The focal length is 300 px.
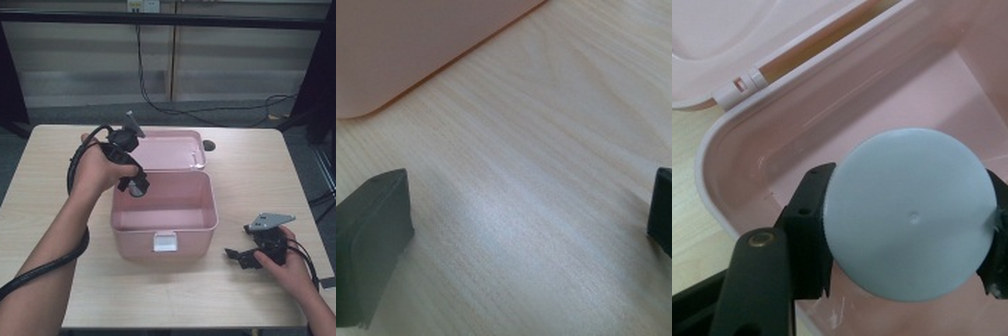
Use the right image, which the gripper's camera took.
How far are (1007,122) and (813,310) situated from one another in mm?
244

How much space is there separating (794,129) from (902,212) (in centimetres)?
17.9

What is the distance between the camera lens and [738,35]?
146mm

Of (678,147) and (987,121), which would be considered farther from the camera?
(987,121)

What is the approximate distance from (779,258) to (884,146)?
37 mm

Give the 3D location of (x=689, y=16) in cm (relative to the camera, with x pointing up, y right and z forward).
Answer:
(7.1, -7.0, 14.8)

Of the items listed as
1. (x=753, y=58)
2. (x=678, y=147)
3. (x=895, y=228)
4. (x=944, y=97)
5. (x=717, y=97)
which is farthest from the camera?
(x=944, y=97)

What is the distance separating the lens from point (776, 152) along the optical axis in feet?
0.791

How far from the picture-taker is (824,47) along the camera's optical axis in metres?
0.136

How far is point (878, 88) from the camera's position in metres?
0.253

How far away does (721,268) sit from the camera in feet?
0.777

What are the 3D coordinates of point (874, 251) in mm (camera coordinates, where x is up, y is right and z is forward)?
(-21, 9, 76)

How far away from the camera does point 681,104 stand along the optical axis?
120 mm

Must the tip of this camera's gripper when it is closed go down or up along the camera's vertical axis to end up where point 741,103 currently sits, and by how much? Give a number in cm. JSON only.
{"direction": "up", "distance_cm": 3.1}

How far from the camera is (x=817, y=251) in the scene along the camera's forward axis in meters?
0.077

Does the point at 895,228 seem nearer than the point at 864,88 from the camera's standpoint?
Yes

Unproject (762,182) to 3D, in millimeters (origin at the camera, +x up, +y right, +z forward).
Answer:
(-11, -59, 240)

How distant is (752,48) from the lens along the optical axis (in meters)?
0.137

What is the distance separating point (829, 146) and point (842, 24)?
124 mm

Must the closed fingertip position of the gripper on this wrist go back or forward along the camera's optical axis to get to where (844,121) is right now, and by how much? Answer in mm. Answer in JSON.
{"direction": "forward", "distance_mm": 137}

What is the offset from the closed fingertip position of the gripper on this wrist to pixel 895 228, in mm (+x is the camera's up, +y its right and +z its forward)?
(-9, -6, -35)

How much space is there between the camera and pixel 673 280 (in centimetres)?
23.2

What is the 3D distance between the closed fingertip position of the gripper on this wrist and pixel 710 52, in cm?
10.5

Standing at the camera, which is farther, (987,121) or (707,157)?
(987,121)

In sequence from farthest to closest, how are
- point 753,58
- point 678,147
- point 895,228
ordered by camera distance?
point 678,147 > point 753,58 > point 895,228
